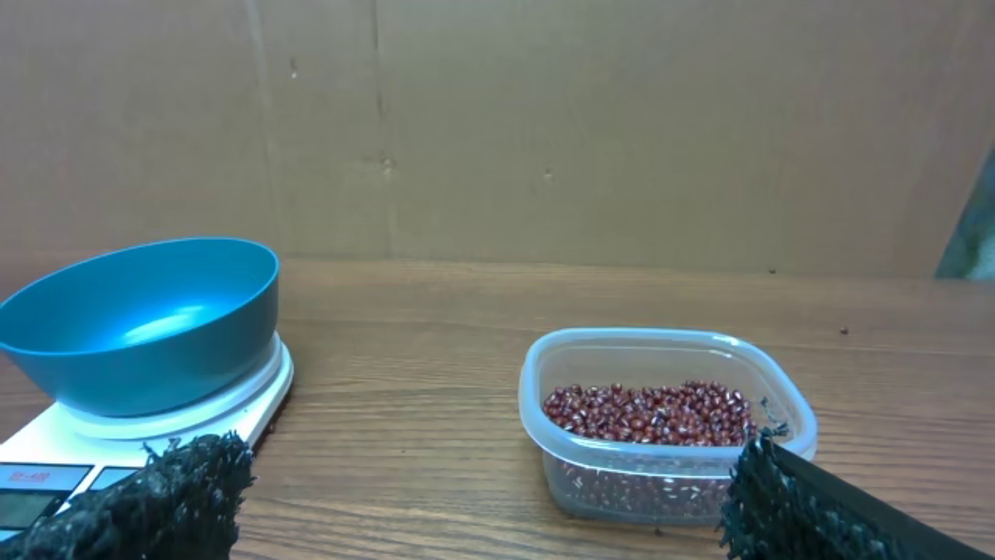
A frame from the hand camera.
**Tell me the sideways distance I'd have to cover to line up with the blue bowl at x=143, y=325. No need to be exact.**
left: 282 mm

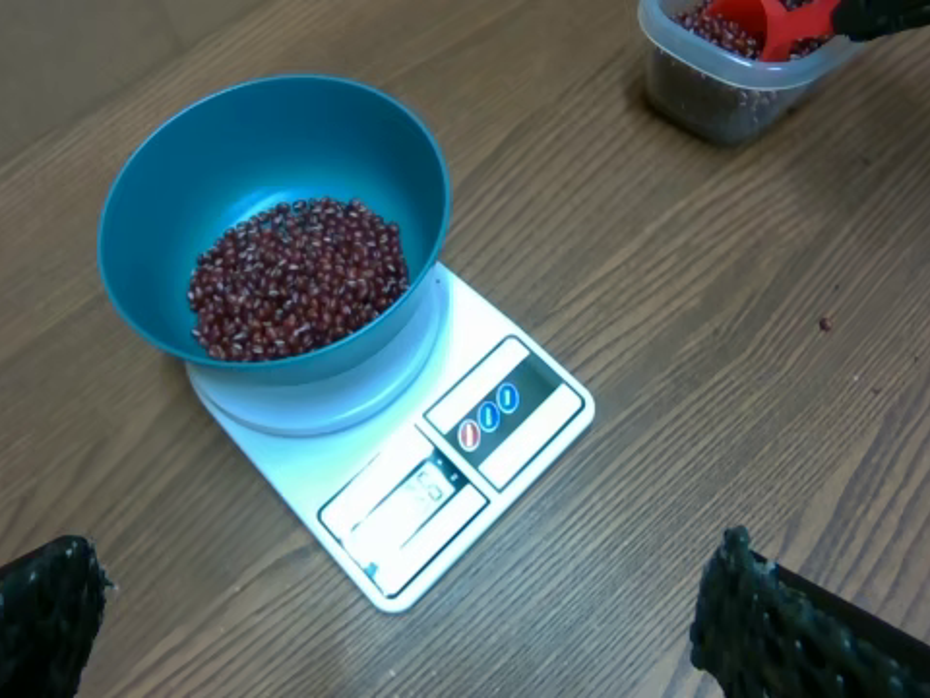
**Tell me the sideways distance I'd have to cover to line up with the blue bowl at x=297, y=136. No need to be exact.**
left: 63 mm

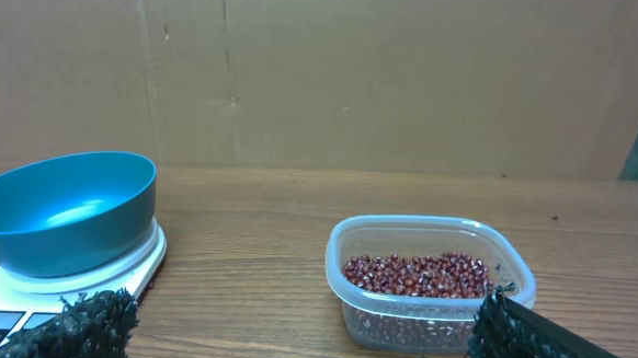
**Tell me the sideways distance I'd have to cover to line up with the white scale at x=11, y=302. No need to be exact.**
left: 264 mm

